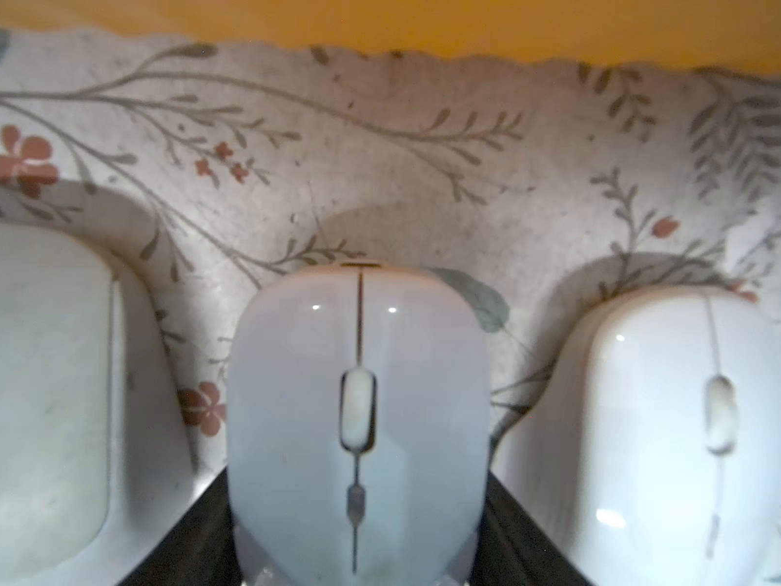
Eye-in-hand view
**Question:** What is the separation between the fingertips and the glossy white mouse at pixel [371, 526]?
A: 12 centimetres
B: 5 centimetres
C: 3 centimetres
**Answer:** C

